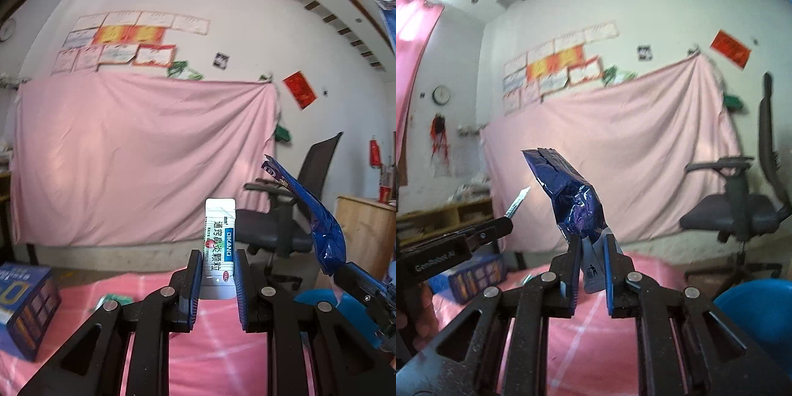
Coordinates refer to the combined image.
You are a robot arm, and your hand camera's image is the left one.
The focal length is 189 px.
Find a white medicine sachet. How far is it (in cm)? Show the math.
Pixel: (219, 242)
Edge pixels: (203, 249), (234, 249)
Apparent size = 234 - 203 = 31 px
Actual size ≈ 2.0 cm
Depth = focal length * actual size / apparent size = 189 * 2.0 / 31 = 12.2 cm
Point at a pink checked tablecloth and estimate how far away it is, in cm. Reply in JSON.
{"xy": [214, 353], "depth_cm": 20.5}
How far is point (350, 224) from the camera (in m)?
0.671
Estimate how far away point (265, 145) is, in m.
1.247
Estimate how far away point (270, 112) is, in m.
1.214
